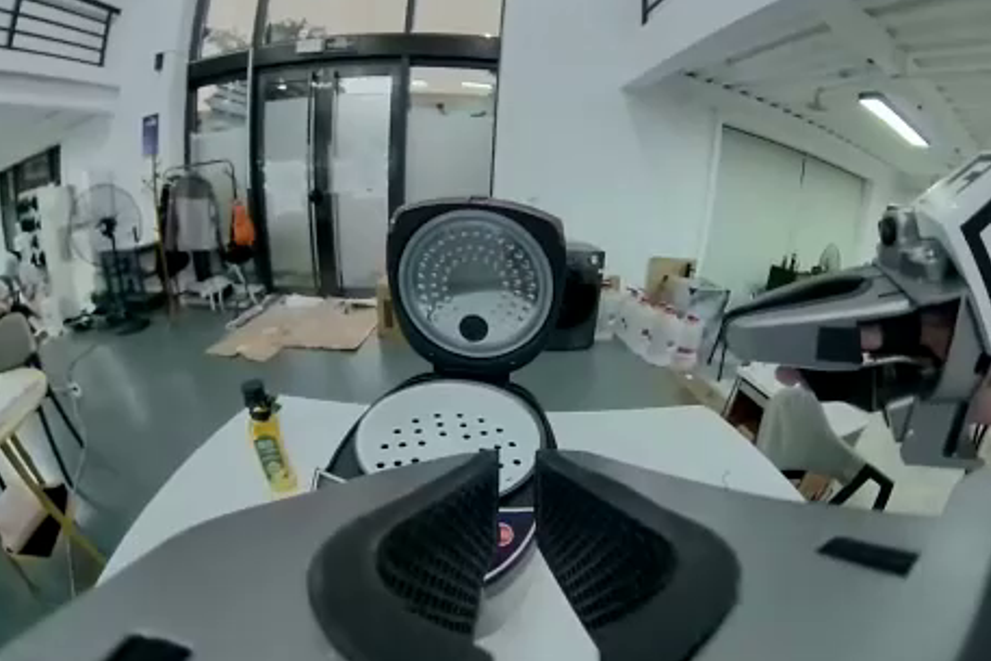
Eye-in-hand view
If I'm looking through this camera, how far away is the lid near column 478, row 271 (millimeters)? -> 476 millimeters.
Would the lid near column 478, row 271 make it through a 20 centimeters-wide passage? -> No.
